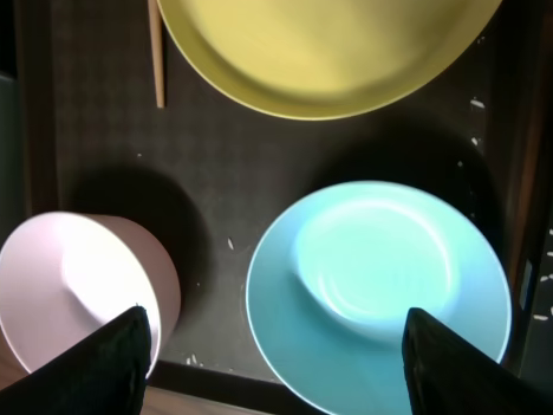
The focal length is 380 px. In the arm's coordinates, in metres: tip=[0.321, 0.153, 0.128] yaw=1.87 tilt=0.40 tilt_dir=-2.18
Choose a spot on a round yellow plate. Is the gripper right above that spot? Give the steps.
Round yellow plate: at (311, 53)
Where the gripper would land: (331, 235)
Error right in the image ≈ -0.014 m
Error up in the image ≈ 0.102 m
Image right, in the arm's axes = (cos(yaw), sin(yaw)) = (cos(1.87), sin(1.87)) = (-0.295, 0.956)
Image up, in the arm's axes = (-sin(yaw), cos(yaw)) = (-0.956, -0.295)
Move = error right × image right + error up × image up = -0.014 × (-0.295, 0.956) + 0.102 × (-0.956, -0.295) = (-0.093, -0.043) m
Goal = tip + move = (0.321, 0.153) + (-0.093, -0.043) = (0.228, 0.110) m
Distance to move = √((-0.093)² + (-0.043)²) = 0.102 m
Lined up (within 0.02 m)? 0.102 ≥ 0.02, so no
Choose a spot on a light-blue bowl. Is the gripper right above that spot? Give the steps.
Light-blue bowl: at (371, 251)
Where the gripper would land: (331, 235)
Error right in the image ≈ 0.022 m
Error up in the image ≈ -0.008 m
Image right, in the arm's axes = (cos(yaw), sin(yaw)) = (cos(1.87), sin(1.87)) = (-0.295, 0.956)
Image up, in the arm's axes = (-sin(yaw), cos(yaw)) = (-0.956, -0.295)
Move = error right × image right + error up × image up = 0.022 × (-0.295, 0.956) + (-0.008) × (-0.956, -0.295) = (0.001, 0.023) m
Goal = tip + move = (0.321, 0.153) + (0.001, 0.023) = (0.322, 0.176) m
Distance to move = √(0.001² + 0.023²) = 0.023 m
Lined up (within 0.02 m)? 0.023 ≥ 0.02, so no
